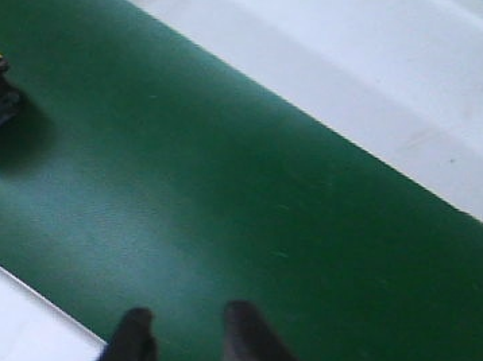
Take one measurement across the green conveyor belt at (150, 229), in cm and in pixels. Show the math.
Physical span ≈ 14.1 cm
Edges: (89, 326), (246, 78)
Apparent span = sqrt((246 - 89)^2 + (326 - 78)^2) = 294 px
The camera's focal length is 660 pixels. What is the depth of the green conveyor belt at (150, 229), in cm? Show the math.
Depth = focal length * physical span / apparent span = 660 * 14.1 / 294 = 31.7 cm
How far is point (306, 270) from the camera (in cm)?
30.8
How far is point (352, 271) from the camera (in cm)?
30.9
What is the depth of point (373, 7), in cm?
43.1
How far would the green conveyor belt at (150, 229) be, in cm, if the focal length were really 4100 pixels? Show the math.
Depth = focal length * physical span / apparent span = 4100 * 14.1 / 294 = 196.6 cm
